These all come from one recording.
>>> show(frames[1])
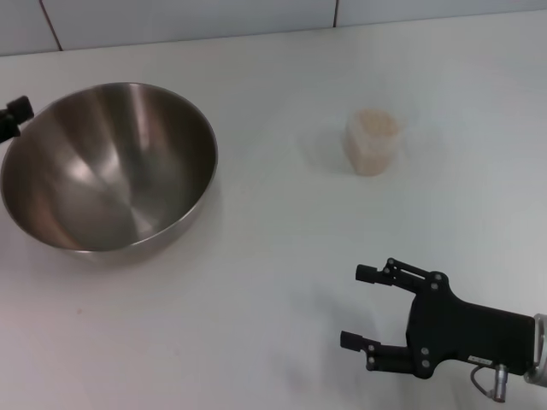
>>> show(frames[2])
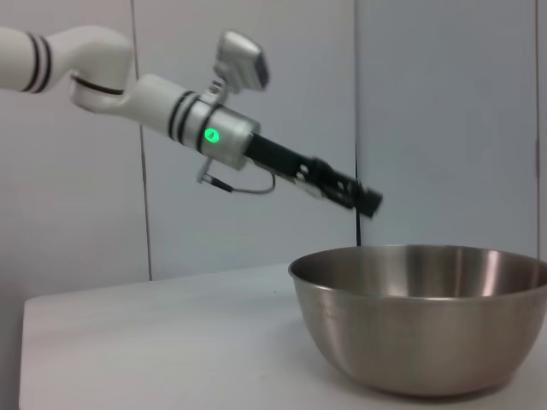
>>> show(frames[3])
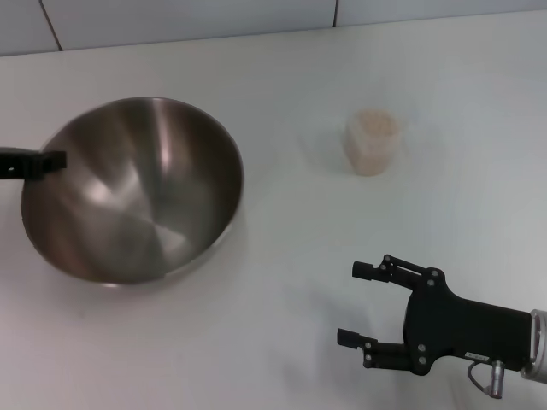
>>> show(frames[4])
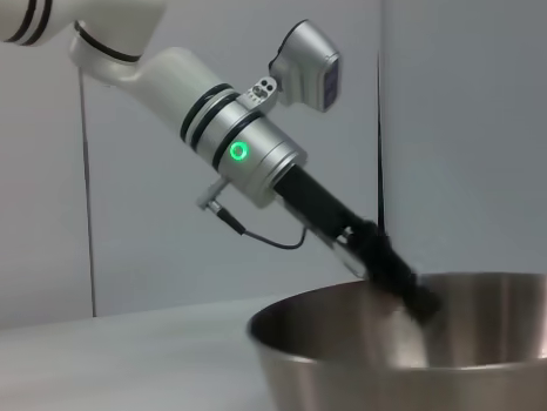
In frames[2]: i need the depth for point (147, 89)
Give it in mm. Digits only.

531

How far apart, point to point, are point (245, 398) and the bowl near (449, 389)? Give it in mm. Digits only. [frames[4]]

255

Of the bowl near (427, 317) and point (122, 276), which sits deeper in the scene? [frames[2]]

point (122, 276)

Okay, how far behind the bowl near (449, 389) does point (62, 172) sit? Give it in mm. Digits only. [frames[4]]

487

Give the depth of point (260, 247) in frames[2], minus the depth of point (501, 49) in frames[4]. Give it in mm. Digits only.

134

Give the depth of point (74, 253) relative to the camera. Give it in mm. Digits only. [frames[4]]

822

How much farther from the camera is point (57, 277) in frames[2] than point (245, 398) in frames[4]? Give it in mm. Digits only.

236

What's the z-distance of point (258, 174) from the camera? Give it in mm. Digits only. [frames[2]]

908

